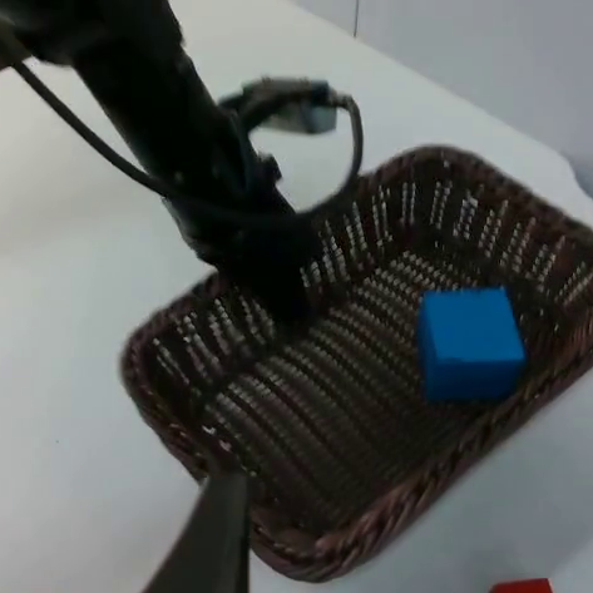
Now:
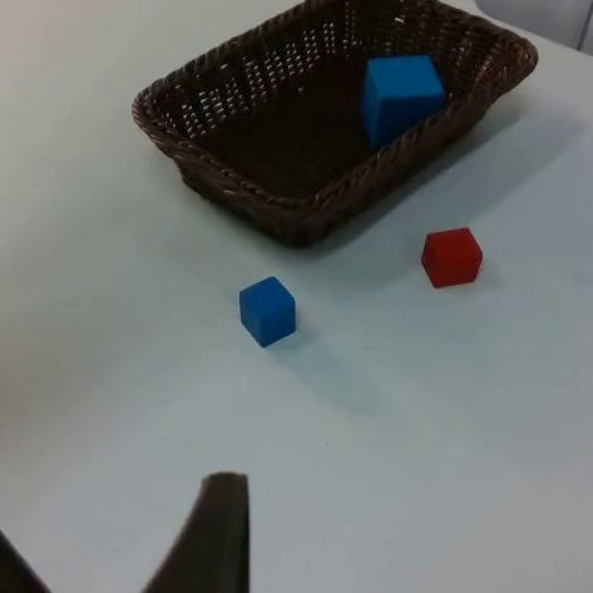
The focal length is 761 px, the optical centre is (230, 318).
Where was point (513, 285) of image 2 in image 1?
out of view
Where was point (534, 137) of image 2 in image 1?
out of view
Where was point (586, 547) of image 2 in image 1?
out of view
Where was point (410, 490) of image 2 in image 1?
out of view
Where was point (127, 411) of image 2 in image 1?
out of view
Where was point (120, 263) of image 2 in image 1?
[99, 559]
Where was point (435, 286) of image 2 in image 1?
out of view
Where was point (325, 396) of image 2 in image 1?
out of view
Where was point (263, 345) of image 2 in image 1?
out of view
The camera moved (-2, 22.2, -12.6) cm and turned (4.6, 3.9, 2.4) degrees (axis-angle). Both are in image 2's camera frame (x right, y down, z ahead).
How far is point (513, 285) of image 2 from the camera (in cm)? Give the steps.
Match in image 1: out of view, so can't triangulate
Depth ≈ 53.2 cm
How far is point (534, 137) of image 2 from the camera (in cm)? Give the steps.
Match in image 1: out of view, so can't triangulate
Depth ≈ 64.3 cm
